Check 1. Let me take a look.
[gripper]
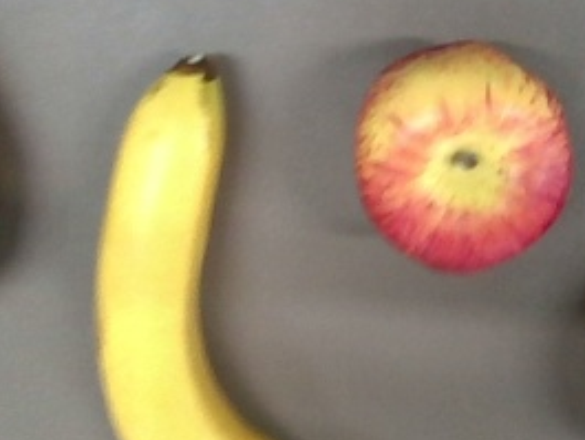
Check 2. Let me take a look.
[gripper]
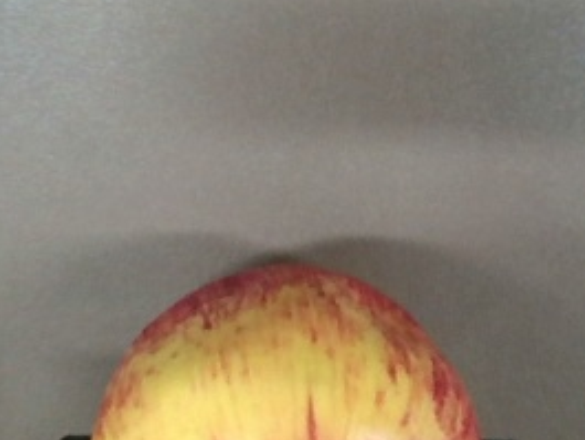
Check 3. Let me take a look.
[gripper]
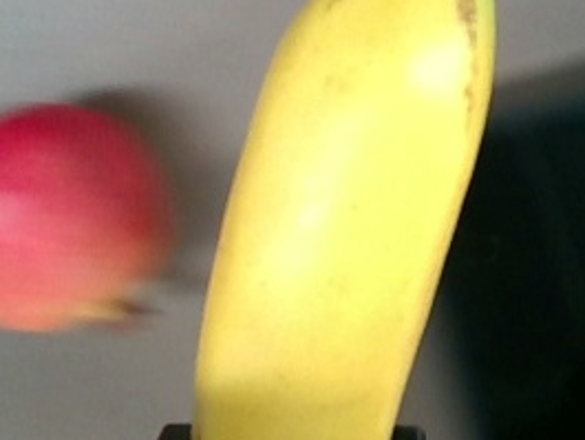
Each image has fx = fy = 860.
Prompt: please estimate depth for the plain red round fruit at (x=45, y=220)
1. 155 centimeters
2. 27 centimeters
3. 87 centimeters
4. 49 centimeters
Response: 2

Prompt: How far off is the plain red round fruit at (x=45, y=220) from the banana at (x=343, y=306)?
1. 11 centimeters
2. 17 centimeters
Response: 2

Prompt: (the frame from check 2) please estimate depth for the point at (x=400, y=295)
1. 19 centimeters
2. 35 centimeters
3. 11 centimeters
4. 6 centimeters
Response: 1

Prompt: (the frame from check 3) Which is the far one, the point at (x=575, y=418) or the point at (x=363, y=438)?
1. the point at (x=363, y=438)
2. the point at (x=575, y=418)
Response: 2

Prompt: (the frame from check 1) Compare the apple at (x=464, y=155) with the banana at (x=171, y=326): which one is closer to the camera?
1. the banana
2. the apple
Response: 2

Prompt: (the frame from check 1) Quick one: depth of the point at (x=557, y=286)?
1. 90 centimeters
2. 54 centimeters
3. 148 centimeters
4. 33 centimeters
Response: 4

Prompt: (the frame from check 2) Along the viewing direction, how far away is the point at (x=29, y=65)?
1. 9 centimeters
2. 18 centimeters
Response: 2

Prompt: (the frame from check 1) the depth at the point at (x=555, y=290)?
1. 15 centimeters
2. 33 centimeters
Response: 2

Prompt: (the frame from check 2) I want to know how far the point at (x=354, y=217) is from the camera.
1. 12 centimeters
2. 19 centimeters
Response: 2

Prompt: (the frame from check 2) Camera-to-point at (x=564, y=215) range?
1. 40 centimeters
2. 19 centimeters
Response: 2

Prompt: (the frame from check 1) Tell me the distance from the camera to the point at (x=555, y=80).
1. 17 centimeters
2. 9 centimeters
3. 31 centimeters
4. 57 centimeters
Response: 3

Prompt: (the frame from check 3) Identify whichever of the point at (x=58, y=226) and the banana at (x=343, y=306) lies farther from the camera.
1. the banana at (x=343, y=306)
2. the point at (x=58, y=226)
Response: 2

